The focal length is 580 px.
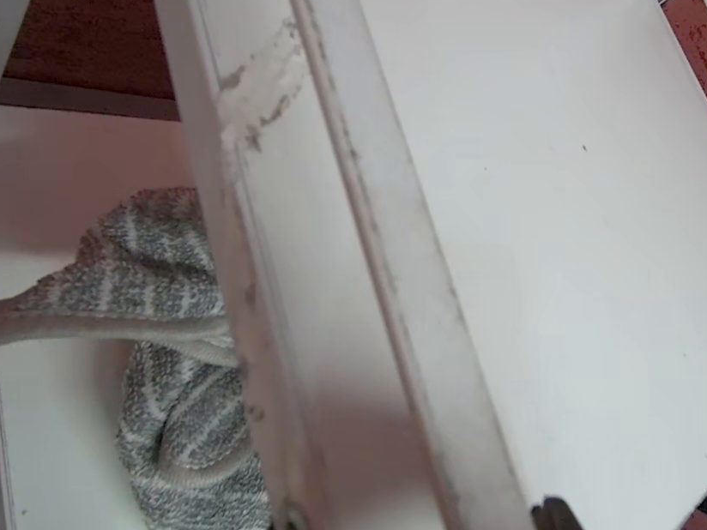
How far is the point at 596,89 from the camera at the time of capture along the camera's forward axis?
184mm

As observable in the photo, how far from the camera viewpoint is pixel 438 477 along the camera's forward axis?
70 mm

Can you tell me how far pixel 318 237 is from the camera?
0.260 ft

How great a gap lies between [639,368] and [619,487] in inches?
1.28

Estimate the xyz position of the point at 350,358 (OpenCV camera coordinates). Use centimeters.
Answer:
(0.0, 1.1, 7.6)

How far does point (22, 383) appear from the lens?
22.3 centimetres

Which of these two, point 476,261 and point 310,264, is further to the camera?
point 476,261

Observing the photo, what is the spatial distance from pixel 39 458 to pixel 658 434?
198 millimetres

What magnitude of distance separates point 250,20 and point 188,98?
1.4 cm

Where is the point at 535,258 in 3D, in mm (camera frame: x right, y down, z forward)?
(42, -2, 127)

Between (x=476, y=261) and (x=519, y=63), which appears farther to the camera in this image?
(x=519, y=63)

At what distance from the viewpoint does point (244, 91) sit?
8.3 cm

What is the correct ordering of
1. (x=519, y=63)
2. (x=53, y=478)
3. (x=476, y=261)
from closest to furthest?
(x=476, y=261), (x=519, y=63), (x=53, y=478)

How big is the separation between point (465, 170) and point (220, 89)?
0.057m

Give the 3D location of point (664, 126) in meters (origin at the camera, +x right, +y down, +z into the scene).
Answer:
(0.130, -0.054, 0.224)

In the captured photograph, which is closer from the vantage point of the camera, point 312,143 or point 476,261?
point 312,143

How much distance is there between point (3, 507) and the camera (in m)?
0.209

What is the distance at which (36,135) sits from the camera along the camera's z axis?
25.4 cm

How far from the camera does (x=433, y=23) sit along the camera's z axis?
13.1cm

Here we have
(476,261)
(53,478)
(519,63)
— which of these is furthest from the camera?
(53,478)

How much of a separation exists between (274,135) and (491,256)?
5.5 cm

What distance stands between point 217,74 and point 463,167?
2.22 inches

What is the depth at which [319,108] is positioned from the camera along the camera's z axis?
81 millimetres
